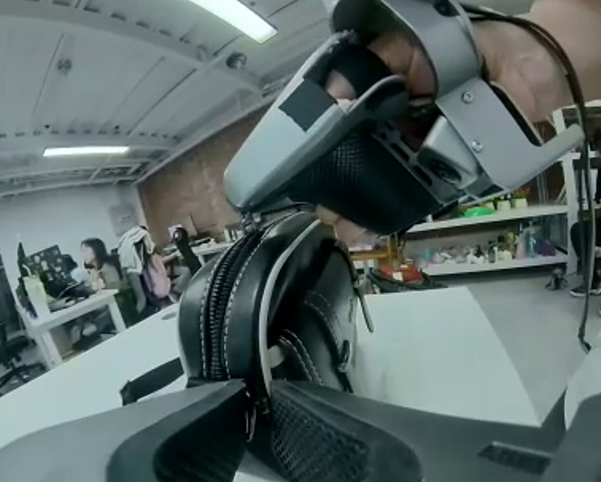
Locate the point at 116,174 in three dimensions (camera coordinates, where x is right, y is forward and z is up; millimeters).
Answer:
(-3545, 3851, 1426)

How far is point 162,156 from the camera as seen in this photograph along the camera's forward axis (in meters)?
4.025

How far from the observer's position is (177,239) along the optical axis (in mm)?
2513

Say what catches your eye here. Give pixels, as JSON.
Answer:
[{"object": "bag", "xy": [272, 296]}]

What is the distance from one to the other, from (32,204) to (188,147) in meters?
2.928

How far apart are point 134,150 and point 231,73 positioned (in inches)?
96.37

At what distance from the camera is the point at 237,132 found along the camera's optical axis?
3400mm

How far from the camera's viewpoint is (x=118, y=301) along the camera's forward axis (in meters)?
1.556

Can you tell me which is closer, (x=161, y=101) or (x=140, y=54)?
(x=140, y=54)

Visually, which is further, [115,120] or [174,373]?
[115,120]

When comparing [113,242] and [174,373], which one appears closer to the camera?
[174,373]

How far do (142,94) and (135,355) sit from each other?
3228 millimetres

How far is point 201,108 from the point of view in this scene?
3.259m

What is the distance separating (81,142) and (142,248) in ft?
7.372

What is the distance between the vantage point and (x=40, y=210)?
263.3cm

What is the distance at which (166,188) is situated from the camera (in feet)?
13.863

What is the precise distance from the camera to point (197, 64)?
79.22 inches

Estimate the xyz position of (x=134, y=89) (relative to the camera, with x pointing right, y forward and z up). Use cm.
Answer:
(-183.1, 216.5, 183.5)
